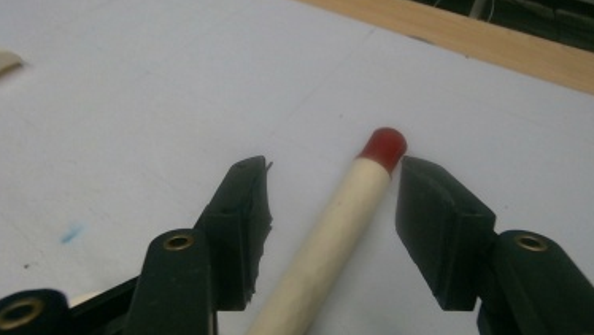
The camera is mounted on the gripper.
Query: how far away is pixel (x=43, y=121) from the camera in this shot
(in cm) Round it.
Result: 24 cm
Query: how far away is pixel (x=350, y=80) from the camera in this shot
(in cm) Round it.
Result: 26 cm
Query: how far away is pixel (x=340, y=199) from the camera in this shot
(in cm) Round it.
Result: 17 cm
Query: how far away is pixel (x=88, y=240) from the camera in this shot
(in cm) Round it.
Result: 18 cm
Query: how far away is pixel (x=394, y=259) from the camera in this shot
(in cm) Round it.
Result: 17 cm
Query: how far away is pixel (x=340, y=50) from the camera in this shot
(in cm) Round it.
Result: 28 cm
